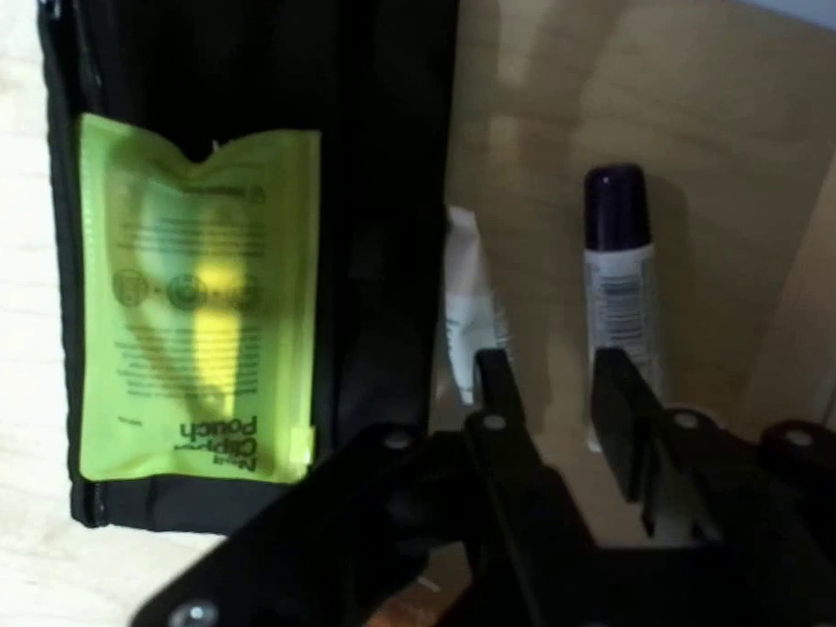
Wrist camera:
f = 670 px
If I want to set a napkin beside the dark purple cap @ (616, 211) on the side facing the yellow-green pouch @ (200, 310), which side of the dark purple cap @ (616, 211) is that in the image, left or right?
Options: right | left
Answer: left
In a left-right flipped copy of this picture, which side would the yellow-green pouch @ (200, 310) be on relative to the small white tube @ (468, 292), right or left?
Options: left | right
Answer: right
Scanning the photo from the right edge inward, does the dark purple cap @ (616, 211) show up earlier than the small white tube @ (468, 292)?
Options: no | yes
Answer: yes
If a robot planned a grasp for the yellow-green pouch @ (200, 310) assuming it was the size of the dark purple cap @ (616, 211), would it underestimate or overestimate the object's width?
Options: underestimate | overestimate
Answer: underestimate
